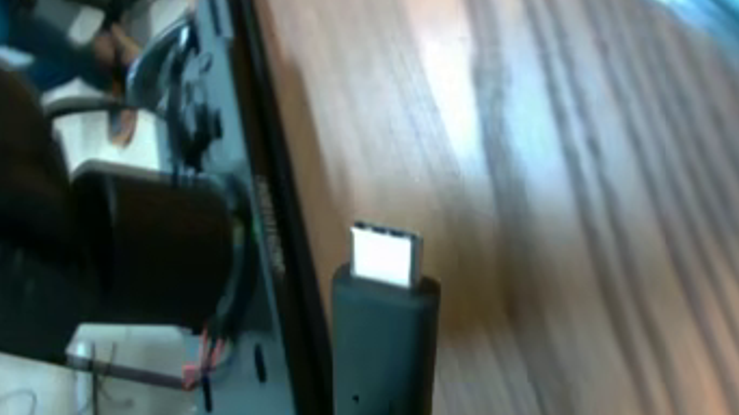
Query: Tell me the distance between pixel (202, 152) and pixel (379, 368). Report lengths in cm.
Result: 23.9
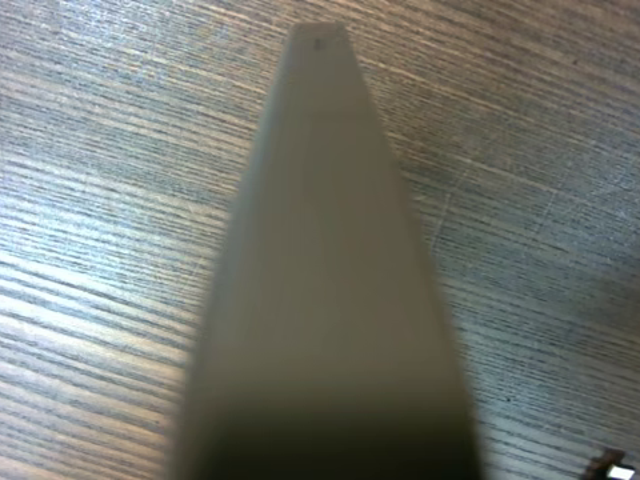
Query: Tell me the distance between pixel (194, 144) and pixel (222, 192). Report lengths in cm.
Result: 1.5
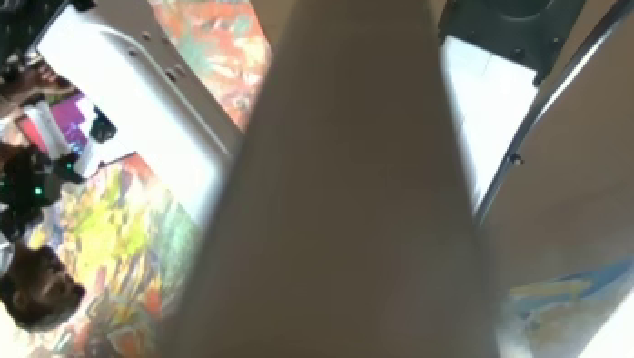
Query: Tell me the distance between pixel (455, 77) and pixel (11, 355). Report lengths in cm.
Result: 355.6
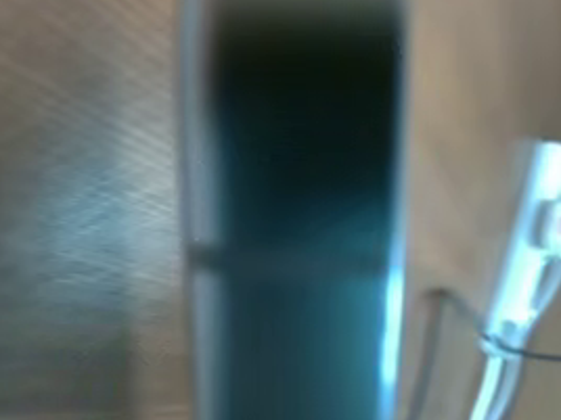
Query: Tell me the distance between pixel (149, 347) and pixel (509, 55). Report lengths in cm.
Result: 33.0
